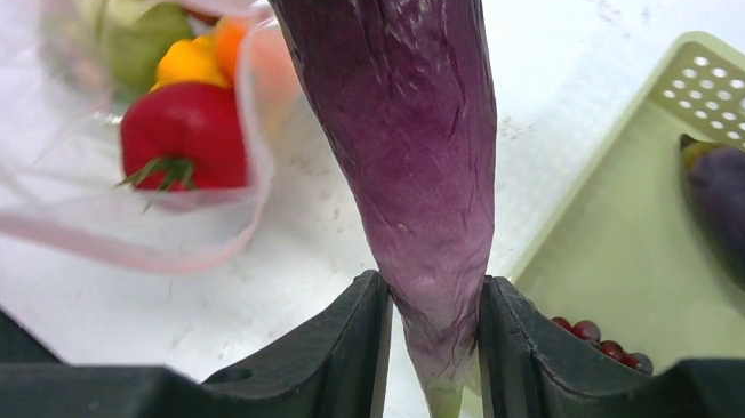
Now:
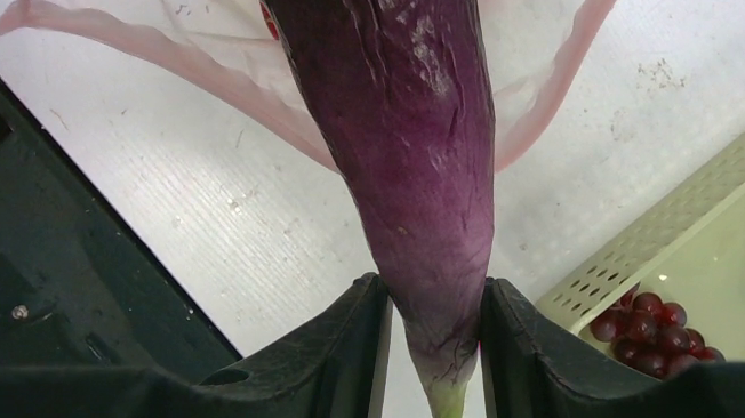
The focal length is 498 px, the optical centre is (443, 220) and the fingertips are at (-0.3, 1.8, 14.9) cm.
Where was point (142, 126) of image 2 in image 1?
[93, 302]
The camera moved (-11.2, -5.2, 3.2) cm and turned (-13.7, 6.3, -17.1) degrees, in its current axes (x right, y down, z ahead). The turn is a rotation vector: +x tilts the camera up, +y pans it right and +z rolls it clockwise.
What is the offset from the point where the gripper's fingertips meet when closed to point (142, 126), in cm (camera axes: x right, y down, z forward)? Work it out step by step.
Same point in image 1: (93, 302)
Lens distortion: small
Corrected for the turn = (93, 302) rotated by (13.7, -6.3, 17.1) degrees = (7, 59)
Shift in x = 7 - 142 = -135 px
Pixels from centre = 7 - 443 = -436 px
Depth = (focal length × move right - pixels from centre × move ahead) / shift = (498 × (-11.2) - (-436) × 3.2) / (-135) = (-5577.6 - (-1395.2)) / (-135) = -4182.4 / (-135) = 31.0 cm
Right of the camera ≈ -19.0 cm
Down from the camera ≈ -6.0 cm
From the fingertips = (right, down, depth) - fingertips = (-19.0, -6.0, 31.0) - (-0.3, 1.8, 14.9) = (-18.7, -7.8, 16.1) cm
Would the fingertips close on that exact spot? no
